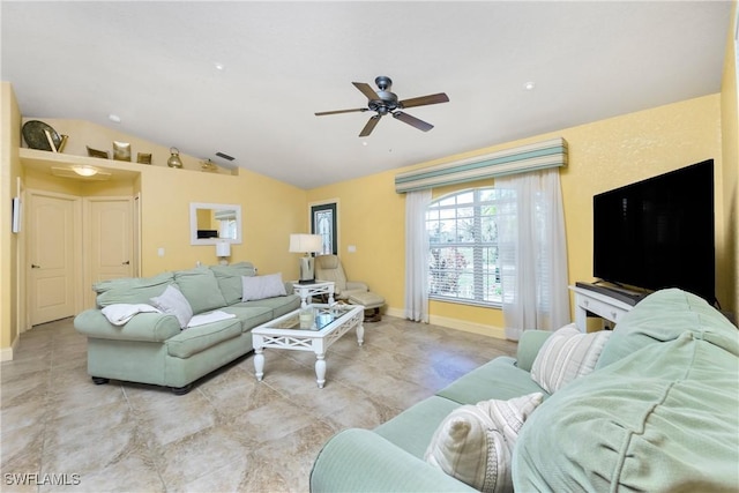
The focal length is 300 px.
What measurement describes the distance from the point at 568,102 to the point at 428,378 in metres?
2.74

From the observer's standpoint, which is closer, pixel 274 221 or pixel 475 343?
pixel 475 343

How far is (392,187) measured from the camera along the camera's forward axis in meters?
4.70

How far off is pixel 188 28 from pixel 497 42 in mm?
2320

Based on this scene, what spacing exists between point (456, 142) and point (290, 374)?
3140mm

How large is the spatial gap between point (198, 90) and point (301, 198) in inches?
122

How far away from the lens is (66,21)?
242cm

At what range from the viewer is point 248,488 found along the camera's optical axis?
56.5 inches

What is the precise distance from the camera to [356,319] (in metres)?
3.23

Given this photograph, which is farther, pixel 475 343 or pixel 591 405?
pixel 475 343

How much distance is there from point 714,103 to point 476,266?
2.48 meters

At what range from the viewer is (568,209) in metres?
3.13

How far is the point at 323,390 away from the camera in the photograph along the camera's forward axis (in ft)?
7.76

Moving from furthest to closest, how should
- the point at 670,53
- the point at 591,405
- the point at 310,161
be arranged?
the point at 310,161 > the point at 670,53 > the point at 591,405

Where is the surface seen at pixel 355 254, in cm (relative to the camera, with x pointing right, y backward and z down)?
(-26, -533, 14)

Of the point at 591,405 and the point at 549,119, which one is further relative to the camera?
the point at 549,119

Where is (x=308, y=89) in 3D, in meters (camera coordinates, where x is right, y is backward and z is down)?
(-0.58, -2.87, -1.51)

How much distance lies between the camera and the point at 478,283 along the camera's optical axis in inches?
153

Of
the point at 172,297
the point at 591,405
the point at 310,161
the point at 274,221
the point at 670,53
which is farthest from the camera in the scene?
the point at 274,221

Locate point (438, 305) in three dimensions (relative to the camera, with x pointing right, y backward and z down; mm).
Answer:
(984, -4270, 843)

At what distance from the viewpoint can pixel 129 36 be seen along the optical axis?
8.18 feet

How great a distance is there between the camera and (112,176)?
4.65 m

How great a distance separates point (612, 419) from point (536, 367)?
122 centimetres
